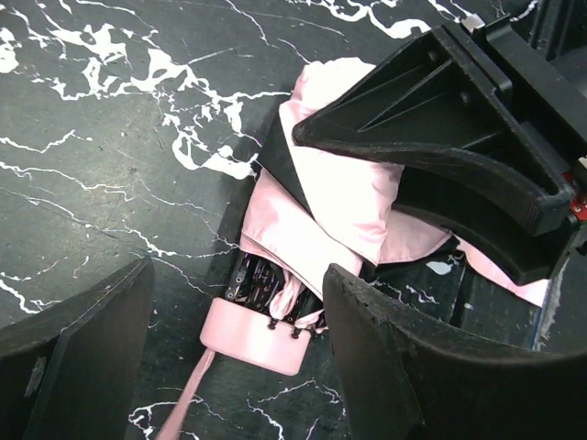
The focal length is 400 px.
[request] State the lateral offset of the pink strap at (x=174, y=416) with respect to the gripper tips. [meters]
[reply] 0.034 m to the left.
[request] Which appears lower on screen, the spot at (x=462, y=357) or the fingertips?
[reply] The spot at (x=462, y=357).
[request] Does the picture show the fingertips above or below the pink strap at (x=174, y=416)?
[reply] Above.
